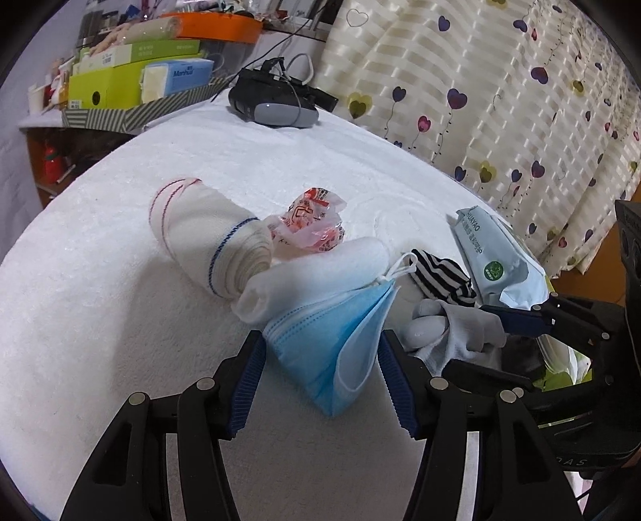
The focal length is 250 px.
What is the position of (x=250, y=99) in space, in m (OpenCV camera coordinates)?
(-0.100, -0.247, 0.281)

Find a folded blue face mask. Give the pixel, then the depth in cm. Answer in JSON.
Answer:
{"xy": [320, 353], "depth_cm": 10.5}

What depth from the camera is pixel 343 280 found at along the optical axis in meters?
0.129

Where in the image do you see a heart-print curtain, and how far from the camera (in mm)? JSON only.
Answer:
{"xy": [480, 100], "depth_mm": 450}

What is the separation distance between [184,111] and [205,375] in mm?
386

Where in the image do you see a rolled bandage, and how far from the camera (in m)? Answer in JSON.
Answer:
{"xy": [208, 244], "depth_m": 0.102}

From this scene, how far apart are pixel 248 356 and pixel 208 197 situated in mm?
83

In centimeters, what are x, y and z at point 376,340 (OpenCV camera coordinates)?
(2.7, 3.4, 11.6)

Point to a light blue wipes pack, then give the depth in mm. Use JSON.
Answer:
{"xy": [492, 261], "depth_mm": 228}

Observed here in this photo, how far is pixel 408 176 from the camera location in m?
0.370

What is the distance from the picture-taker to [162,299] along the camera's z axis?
0.117 meters

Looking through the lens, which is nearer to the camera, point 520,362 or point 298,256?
point 298,256

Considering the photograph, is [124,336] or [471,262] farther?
[471,262]

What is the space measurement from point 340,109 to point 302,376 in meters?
0.632

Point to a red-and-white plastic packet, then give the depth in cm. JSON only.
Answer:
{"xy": [313, 224], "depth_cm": 12.9}

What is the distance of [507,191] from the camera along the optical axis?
63.1 centimetres

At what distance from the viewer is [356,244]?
0.148 m

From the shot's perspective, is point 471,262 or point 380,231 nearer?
point 380,231

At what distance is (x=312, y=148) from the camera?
0.305m

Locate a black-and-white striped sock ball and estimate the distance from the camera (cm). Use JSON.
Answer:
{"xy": [445, 276], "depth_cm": 18.8}

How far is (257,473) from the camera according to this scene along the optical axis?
82mm

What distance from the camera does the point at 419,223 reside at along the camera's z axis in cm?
27.9
